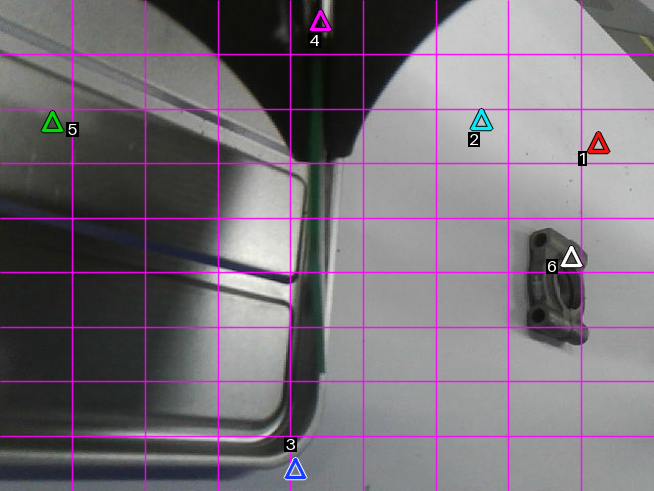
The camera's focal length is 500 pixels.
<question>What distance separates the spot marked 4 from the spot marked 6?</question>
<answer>21.3 cm</answer>
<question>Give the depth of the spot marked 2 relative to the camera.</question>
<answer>26.0 cm</answer>
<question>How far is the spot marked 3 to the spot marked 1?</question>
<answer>30.9 cm</answer>
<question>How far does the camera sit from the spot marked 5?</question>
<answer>12.7 cm</answer>
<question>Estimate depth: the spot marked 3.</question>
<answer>15.4 cm</answer>
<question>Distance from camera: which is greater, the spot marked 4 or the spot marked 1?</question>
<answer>the spot marked 1</answer>
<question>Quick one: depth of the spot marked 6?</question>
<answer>26.5 cm</answer>
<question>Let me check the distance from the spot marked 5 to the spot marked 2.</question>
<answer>20.1 cm</answer>
